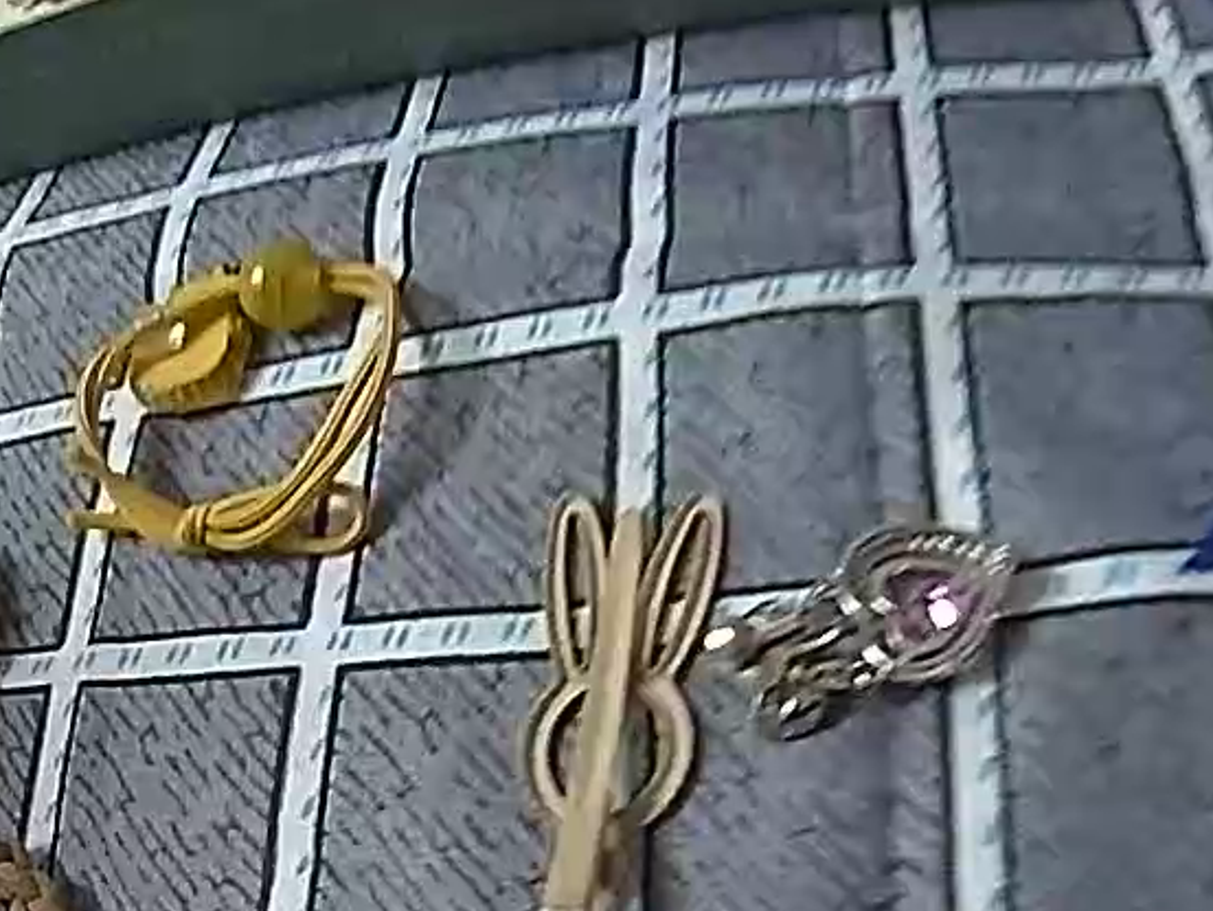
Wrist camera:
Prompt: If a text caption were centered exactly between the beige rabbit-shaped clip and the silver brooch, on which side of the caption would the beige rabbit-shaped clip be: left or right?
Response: Left

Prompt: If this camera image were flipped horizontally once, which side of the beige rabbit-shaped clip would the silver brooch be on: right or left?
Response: Left

